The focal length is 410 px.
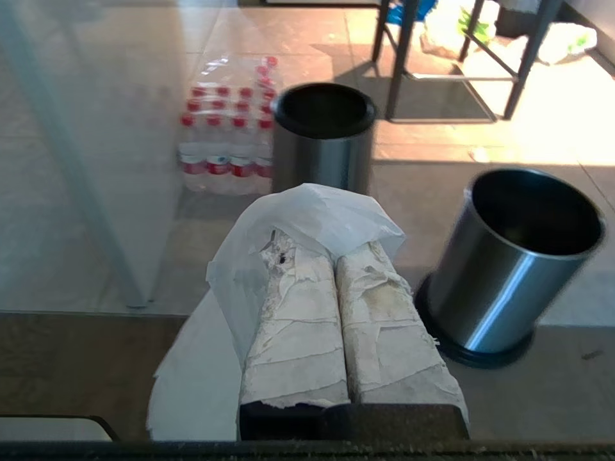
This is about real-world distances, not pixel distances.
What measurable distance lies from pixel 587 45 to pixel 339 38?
3.371ft

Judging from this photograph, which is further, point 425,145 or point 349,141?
point 425,145

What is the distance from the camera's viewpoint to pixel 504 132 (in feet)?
4.546

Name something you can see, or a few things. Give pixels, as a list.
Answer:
- trash bag (302, 221)

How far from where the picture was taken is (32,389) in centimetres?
74.5

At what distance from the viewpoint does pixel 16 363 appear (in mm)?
776

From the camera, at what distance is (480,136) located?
4.489 feet

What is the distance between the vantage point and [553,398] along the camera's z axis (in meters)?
0.780

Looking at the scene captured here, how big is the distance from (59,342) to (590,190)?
140.8 cm

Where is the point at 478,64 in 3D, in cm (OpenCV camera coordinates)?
(70.5, -68.7, 174.2)

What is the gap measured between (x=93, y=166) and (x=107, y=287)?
38.2 centimetres

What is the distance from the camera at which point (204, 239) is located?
101.2 cm

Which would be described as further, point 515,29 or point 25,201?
point 515,29

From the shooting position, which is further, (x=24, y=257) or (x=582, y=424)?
(x=24, y=257)

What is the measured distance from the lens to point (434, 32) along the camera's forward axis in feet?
5.960

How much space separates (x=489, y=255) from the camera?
64.4 centimetres

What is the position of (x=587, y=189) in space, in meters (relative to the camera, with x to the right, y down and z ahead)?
(0.796, -0.118, 1.212)

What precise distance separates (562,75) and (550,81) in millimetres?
87
